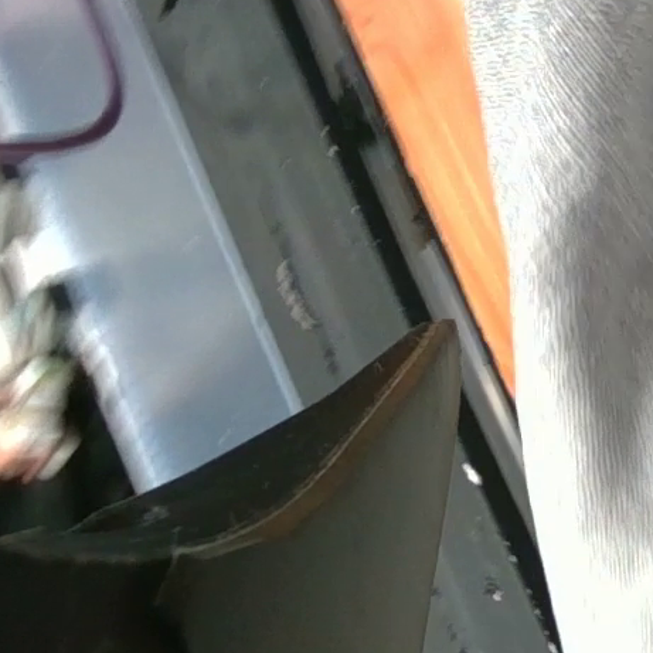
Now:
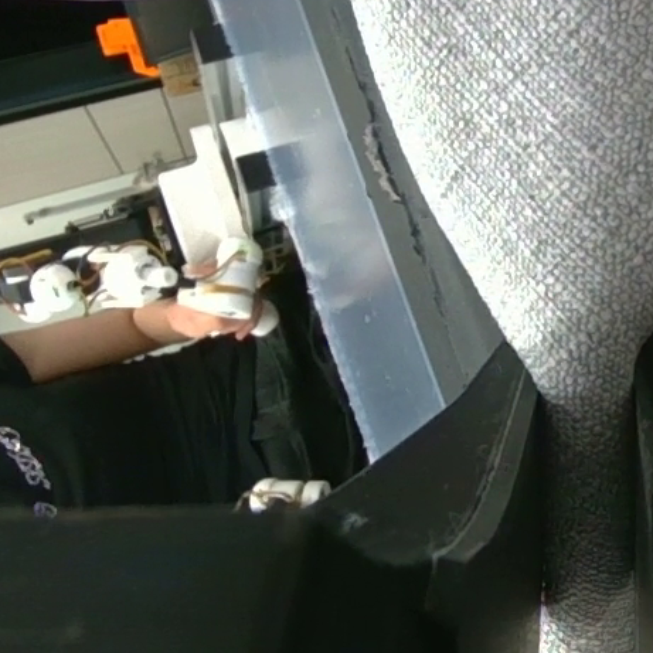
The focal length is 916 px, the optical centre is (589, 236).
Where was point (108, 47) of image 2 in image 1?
out of view
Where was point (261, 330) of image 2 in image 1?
[54, 464]
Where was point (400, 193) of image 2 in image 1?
[317, 319]
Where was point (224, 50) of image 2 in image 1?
[22, 175]
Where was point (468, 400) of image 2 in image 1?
on the gripper
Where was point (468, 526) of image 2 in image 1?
on the gripper
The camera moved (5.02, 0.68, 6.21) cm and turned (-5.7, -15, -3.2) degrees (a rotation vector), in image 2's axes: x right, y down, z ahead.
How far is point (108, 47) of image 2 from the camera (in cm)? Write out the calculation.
Match in image 1: out of view, so can't triangulate
Depth ≈ 320.6 cm
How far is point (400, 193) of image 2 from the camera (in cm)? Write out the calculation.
Match in image 1: (317, 319)
Lens distortion: small
Corrected for the turn = (317, 319) rotated by (5.7, 15, 3.2) degrees = (563, 218)
Parallax in x = 563 − 400 = 163 px
Pixels from centre = 563 − 589 = -26 px
Depth = (focal length × move right − pixels from centre × move ahead) ÷ parallax = (916 × 5.02 − (-26) × 6.21) ÷ 163 = (4598.32 − (-161.46)) ÷ 163 = 4759.78 ÷ 163 = 29.2 cm
